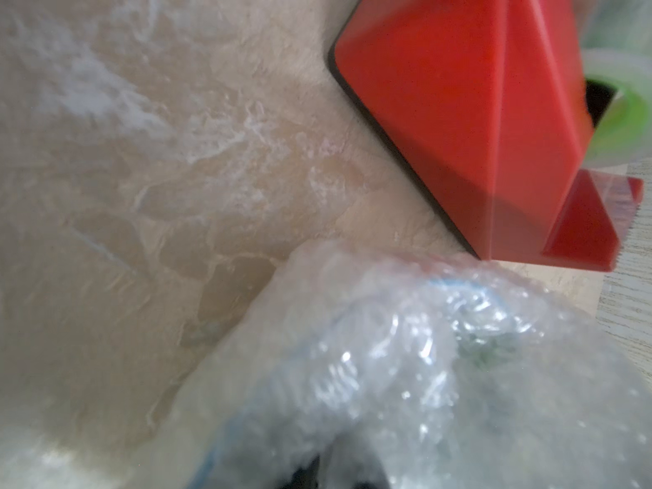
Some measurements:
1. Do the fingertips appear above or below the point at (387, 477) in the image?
Above
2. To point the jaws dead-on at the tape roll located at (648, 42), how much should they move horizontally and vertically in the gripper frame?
Right 3.1 inches / up 3.9 inches
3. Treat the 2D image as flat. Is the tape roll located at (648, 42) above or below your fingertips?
Above
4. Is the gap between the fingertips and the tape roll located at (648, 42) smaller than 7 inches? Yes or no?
Yes
